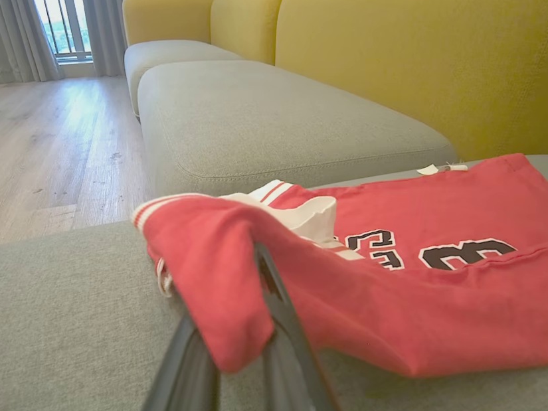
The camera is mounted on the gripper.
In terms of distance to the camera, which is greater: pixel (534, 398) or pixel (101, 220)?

Pixel (101, 220).

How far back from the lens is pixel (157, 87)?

37.3 inches.

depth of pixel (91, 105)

81.1 inches.

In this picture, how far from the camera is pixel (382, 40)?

34.4 inches.

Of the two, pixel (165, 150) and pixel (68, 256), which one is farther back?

Pixel (165, 150).

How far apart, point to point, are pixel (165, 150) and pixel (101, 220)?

19.3 inches.

